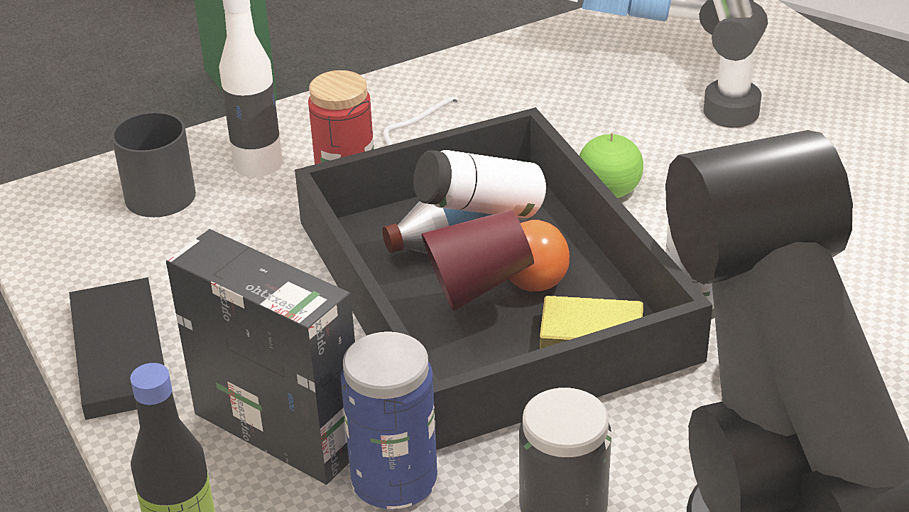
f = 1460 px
distance between point x=575, y=241 and the jar at pixel x=339, y=115: 30 cm.
distance between point x=831, y=148 and the box at pixel x=113, y=343: 76 cm.
distance between point x=748, y=434 and point x=841, y=438: 8 cm.
distance between point x=35, y=127 and point x=821, y=496: 251 cm.
the box at pixel x=113, y=343 distance from viewpoint: 149 cm.
depth margin the jar at pixel x=339, y=115 over point x=761, y=444: 45 cm.
